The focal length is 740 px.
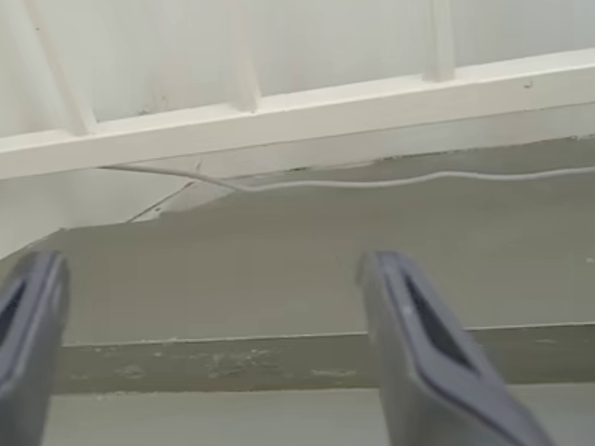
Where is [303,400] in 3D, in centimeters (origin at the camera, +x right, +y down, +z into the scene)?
(0.5, 17.8, 74.9)

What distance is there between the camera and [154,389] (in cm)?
78.9

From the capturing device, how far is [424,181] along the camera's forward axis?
911mm

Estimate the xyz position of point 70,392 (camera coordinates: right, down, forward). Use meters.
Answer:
(-0.255, 0.193, 0.809)

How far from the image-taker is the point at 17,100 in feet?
2.965

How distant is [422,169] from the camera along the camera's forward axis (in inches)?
36.60

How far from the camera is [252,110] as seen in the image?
2.449 feet

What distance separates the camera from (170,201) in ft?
3.327

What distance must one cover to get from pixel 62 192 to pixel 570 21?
666mm

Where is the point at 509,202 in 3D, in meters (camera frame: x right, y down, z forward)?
(0.227, -0.022, 0.840)

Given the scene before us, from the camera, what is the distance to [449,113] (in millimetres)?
714

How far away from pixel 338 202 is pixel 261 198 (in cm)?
10.7

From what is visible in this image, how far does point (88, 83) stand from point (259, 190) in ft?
0.887

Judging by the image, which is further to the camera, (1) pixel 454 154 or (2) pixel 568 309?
(1) pixel 454 154

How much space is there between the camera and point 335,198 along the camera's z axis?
0.926m

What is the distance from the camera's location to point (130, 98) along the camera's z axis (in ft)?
3.279

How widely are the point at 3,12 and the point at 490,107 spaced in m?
0.569

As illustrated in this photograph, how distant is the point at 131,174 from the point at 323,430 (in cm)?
46.7

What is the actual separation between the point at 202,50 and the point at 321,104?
0.992ft
